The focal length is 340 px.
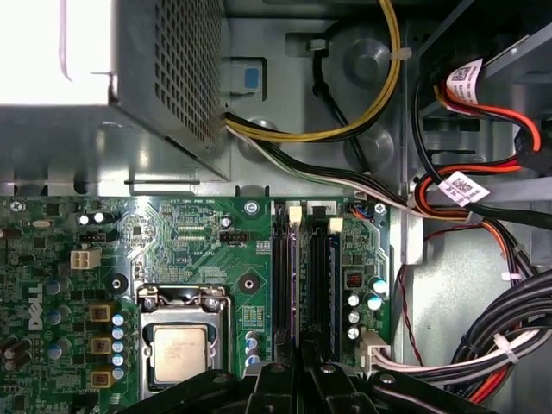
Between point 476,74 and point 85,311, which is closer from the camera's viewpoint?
point 476,74

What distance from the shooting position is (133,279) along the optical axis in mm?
193

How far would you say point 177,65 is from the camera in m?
0.089

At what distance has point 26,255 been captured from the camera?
19.1 cm

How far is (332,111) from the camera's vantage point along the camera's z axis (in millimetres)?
204

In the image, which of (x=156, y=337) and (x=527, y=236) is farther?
(x=156, y=337)

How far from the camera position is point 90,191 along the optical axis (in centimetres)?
19.8

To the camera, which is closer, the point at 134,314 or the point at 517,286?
the point at 517,286

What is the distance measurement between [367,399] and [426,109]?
160 millimetres

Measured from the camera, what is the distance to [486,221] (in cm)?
16.8

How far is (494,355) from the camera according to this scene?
0.462ft

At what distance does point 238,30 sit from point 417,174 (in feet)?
0.450

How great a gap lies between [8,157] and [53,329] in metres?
0.125

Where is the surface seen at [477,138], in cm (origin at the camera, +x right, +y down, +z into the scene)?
(12.0, -4.3, 20.1)

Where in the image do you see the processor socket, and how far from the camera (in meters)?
(178, 354), 0.187 meters

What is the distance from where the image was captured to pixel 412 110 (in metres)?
0.144

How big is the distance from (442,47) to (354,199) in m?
0.091

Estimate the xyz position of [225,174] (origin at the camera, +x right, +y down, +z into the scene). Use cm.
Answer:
(-2.7, -1.9, 18.3)
